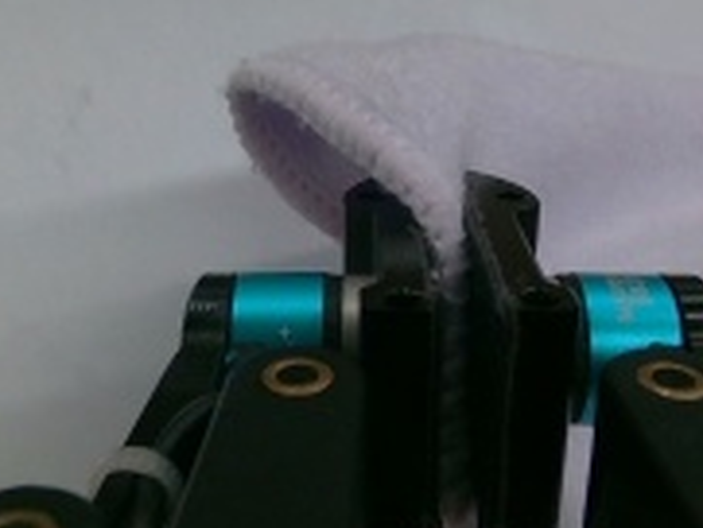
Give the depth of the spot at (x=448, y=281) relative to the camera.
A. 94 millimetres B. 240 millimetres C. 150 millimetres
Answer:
A
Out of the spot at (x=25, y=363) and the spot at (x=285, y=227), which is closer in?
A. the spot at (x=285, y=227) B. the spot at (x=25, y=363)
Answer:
B
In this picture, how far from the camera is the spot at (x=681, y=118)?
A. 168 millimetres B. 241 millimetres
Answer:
A
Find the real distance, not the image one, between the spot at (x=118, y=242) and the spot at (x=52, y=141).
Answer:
26 millimetres
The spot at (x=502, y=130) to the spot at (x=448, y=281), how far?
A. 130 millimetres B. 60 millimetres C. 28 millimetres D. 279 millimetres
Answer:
B
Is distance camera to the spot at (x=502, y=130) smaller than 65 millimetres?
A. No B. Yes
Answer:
A
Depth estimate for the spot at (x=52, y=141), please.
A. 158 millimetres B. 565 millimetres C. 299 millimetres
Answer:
A
